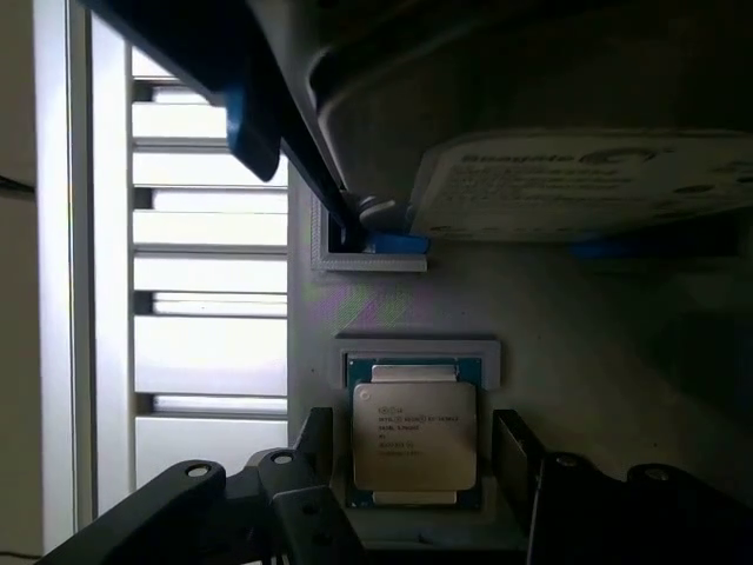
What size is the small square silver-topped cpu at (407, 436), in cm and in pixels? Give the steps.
Actual size ≈ 4.1 cm
Opposite edges: (352, 436), (475, 436)
Size in the image = 475 - 352 = 123 px
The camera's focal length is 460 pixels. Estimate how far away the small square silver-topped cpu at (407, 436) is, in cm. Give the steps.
Distance from the camera = focal length × actual size / size in the image = 460 × 4.1 / 123 = 15.3 cm
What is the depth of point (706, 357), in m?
0.16
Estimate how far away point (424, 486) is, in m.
0.15
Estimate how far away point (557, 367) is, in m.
0.17
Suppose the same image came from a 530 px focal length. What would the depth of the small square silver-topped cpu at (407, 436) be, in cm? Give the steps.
Distance from the camera = focal length × actual size / size in the image = 530 × 4.1 / 123 = 17.7 cm
